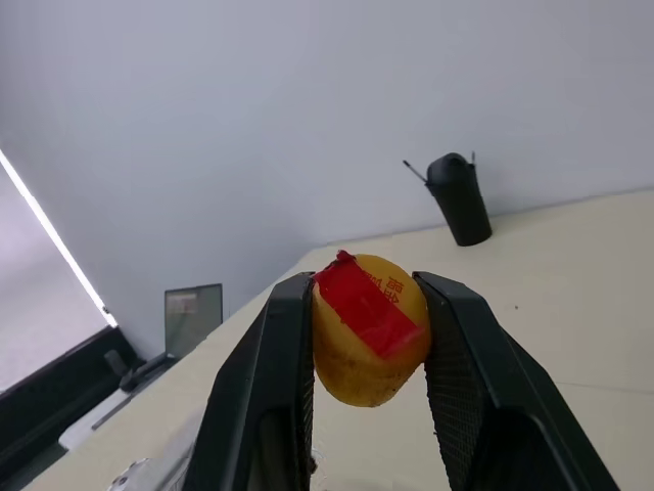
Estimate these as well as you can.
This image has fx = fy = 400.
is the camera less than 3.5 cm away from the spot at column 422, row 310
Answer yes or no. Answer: no
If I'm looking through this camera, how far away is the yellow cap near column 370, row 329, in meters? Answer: 0.079
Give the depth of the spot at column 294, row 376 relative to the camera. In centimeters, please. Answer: 6.1
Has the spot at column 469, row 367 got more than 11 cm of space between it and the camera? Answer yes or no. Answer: no
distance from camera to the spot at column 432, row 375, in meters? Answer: 0.085
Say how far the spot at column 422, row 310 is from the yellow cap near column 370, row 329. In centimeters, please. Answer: 1.3
